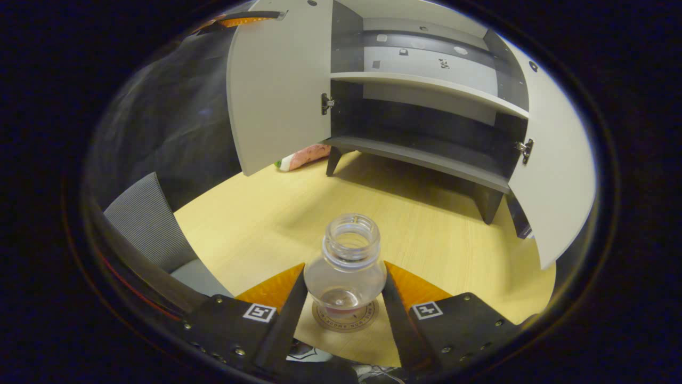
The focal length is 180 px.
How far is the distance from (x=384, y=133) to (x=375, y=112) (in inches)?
5.75

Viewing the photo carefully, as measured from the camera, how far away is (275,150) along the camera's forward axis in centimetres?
28.2

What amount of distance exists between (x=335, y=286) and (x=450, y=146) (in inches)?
22.54

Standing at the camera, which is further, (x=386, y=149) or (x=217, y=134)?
(x=217, y=134)

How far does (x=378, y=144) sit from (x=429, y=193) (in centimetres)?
21.7

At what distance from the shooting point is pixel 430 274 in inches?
9.85

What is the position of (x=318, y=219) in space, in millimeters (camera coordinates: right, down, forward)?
(-52, 58, 368)

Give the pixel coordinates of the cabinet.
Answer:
[421,85]

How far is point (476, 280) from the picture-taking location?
0.221m

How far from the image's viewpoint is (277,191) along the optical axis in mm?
449

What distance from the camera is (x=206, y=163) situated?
53.8 centimetres

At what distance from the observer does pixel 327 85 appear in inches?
12.90

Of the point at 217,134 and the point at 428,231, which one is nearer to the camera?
the point at 428,231

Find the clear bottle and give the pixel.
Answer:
[348, 266]

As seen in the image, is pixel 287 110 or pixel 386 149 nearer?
pixel 287 110

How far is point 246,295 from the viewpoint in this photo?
0.080m

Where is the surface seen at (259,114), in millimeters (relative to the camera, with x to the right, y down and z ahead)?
(-127, -141, 215)

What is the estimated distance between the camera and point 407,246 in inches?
12.16

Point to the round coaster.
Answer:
(346, 322)

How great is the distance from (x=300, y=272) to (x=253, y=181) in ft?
1.514
